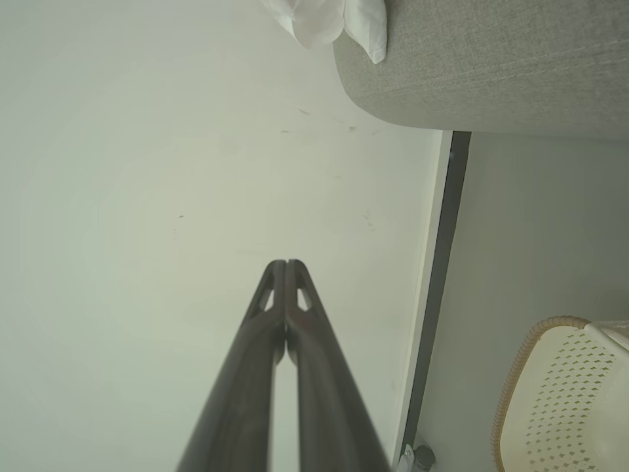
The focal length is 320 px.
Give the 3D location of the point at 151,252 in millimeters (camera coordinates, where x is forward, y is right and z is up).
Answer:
(642, -340, -34)

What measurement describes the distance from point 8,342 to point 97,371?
0.652 feet

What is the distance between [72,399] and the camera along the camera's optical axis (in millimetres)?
728

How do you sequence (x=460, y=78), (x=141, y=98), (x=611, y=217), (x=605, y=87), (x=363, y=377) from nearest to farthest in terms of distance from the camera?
1. (x=605, y=87)
2. (x=460, y=78)
3. (x=611, y=217)
4. (x=141, y=98)
5. (x=363, y=377)

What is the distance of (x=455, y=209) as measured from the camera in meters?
0.73

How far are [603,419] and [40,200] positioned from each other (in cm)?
100.7

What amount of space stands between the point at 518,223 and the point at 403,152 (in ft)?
0.82

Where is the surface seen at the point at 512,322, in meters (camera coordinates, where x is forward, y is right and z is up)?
(0.601, 0.371, -0.163)

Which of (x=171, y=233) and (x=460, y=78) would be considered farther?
(x=171, y=233)

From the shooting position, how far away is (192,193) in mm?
618

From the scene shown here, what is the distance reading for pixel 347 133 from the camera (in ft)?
2.08

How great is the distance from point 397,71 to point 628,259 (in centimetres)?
39.1

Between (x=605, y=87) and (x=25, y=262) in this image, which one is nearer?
(x=605, y=87)

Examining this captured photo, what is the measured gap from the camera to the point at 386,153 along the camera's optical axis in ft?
2.17

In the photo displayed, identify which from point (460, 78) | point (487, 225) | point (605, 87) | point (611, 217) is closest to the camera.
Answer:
point (605, 87)

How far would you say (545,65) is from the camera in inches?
6.42

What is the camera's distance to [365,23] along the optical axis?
252mm

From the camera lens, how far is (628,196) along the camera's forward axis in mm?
407

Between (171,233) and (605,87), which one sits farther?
(171,233)

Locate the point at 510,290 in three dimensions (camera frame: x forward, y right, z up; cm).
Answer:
(60.5, 36.6, -10.3)

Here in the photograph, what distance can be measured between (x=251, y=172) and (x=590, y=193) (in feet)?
1.77

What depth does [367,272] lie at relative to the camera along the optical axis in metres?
0.75

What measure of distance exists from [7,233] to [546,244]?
3.209 feet
